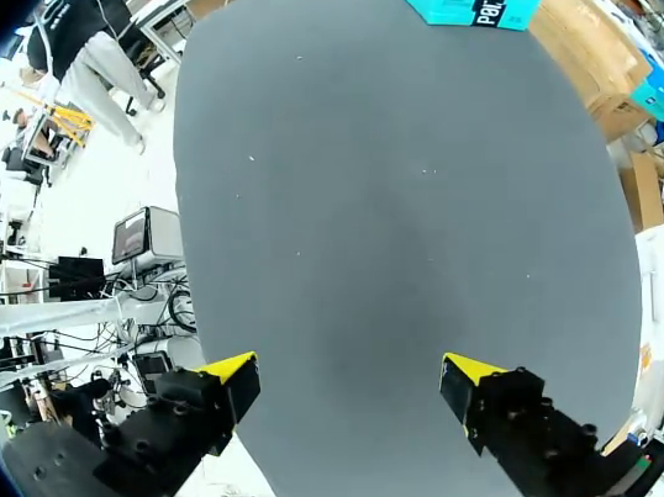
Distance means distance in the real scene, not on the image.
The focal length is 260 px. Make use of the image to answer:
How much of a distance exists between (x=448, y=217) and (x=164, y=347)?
1.02m

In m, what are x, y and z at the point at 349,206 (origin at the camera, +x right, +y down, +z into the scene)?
(0.019, -0.046, 0.280)

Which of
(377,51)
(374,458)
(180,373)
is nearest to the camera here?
(180,373)

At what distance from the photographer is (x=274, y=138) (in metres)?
0.30

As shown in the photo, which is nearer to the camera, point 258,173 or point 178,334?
point 258,173

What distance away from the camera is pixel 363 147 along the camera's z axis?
284mm

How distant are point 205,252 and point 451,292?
297mm

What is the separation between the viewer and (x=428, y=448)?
9.30 inches

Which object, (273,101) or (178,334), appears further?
(178,334)

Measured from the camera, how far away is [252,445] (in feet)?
0.89

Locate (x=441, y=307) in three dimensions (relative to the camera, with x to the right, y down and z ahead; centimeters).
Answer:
(11.6, 6.3, 25.4)

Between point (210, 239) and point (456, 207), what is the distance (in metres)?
0.30

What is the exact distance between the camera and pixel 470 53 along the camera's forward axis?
0.27 metres

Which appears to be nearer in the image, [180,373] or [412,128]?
[180,373]

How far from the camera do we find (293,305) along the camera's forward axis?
0.28 meters

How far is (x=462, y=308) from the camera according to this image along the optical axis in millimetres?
250

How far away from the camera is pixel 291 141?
30.0 cm

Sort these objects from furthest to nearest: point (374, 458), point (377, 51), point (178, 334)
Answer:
point (178, 334)
point (377, 51)
point (374, 458)

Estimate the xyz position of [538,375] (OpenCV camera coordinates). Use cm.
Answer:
(26.2, 16.1, 22.2)

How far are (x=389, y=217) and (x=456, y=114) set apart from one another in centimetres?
16.8

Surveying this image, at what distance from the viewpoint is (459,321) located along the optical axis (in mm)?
249

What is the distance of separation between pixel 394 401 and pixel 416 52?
18.48 inches

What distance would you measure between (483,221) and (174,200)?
1412 millimetres
